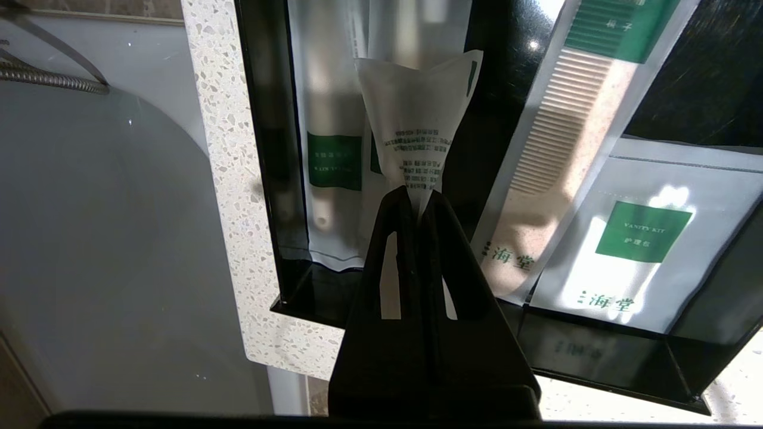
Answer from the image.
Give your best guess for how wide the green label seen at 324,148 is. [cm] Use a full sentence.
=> The physical width of the green label seen at 324,148 comes out to 2.7 centimetres.
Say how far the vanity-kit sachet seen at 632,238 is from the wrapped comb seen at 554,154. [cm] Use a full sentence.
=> The direct distance between the vanity-kit sachet seen at 632,238 and the wrapped comb seen at 554,154 works out to 5.3 centimetres.
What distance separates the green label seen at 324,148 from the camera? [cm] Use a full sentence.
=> Seen from the camera, the green label seen at 324,148 lies at a depth of 18.3 centimetres.
